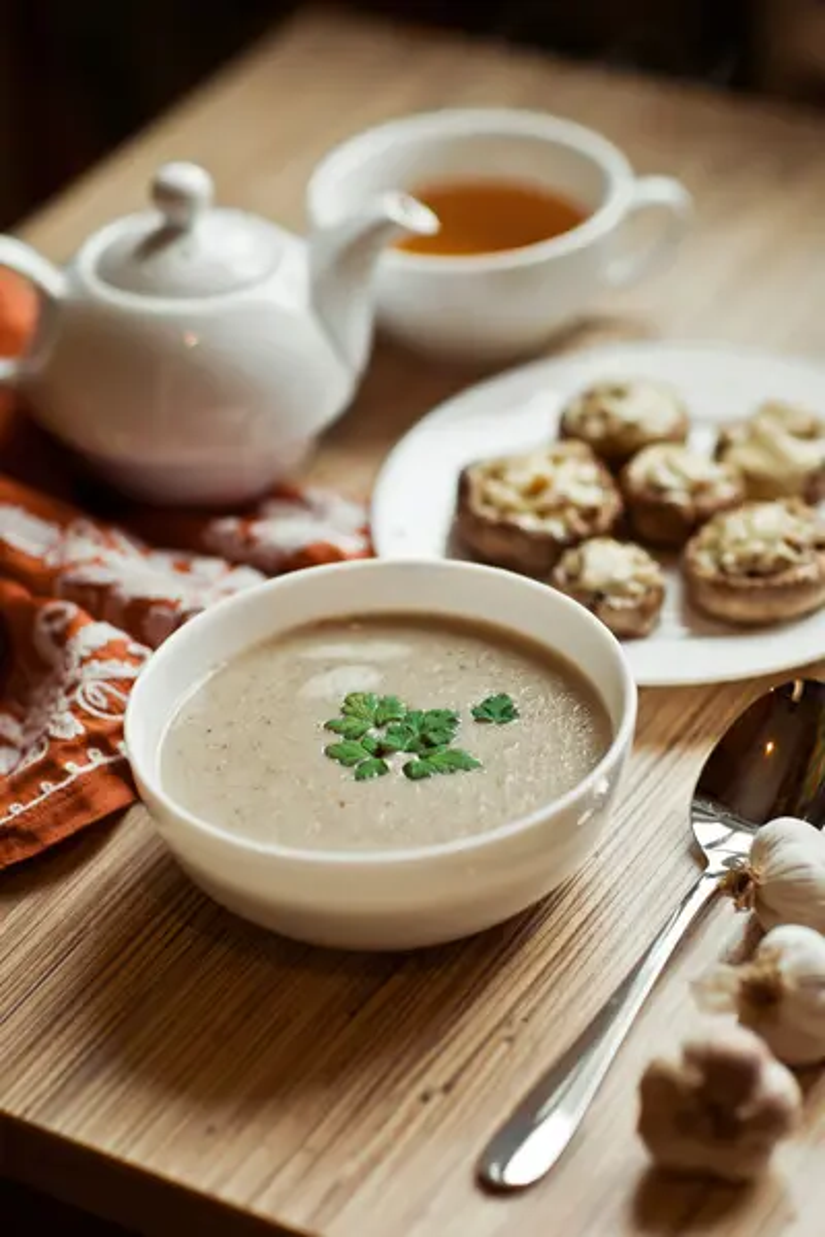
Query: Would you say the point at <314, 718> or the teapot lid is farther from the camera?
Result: The teapot lid.
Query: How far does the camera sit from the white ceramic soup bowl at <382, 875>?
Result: ~0.819 metres.
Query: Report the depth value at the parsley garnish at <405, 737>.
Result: ~0.876 metres.
